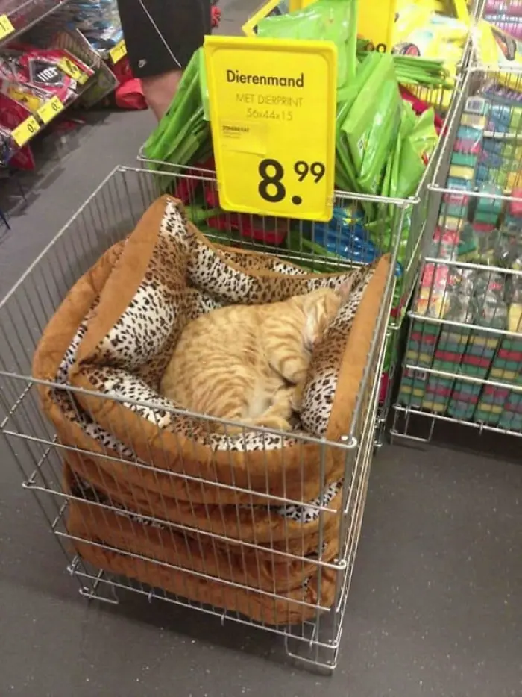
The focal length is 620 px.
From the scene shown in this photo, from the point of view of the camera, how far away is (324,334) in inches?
46.4

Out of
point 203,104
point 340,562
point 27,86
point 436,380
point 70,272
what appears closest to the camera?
point 340,562

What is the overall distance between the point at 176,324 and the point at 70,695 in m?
0.75

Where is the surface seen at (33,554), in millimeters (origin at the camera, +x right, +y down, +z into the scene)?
(-517, 470, 1409)

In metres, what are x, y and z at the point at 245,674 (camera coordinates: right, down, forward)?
(-0.03, 0.65, 1.22)

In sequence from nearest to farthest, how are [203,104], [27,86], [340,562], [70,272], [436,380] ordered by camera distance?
1. [340,562]
2. [203,104]
3. [436,380]
4. [70,272]
5. [27,86]

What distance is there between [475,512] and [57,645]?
0.97 meters

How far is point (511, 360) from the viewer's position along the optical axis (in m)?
1.35

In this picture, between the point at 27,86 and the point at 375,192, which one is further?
the point at 27,86

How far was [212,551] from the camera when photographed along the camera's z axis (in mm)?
1070

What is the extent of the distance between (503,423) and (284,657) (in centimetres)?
73

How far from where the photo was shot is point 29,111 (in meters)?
2.37

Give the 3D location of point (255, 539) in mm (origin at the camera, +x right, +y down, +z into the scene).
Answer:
(-9, 303, 983)

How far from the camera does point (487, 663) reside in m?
1.23

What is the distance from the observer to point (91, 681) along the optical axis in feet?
4.00

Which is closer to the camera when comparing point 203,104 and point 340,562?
point 340,562

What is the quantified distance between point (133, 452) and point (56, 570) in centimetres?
62

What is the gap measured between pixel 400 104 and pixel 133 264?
2.27ft

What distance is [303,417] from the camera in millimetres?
1004

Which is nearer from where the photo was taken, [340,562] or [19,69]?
[340,562]

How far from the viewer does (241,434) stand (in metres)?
0.92

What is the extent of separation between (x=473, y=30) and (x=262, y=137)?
955mm

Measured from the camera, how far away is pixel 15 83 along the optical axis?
2.44m
